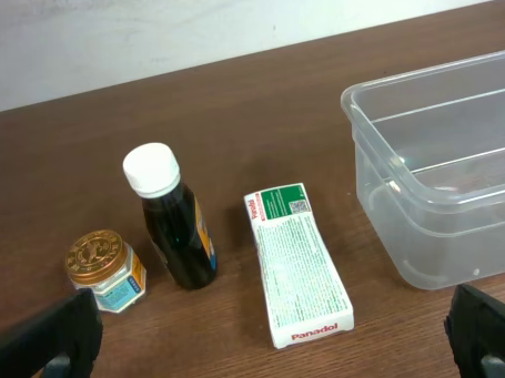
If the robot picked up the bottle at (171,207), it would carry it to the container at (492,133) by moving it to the right in the frame.
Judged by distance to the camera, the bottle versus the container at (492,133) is closer.
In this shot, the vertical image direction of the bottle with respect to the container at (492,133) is down.
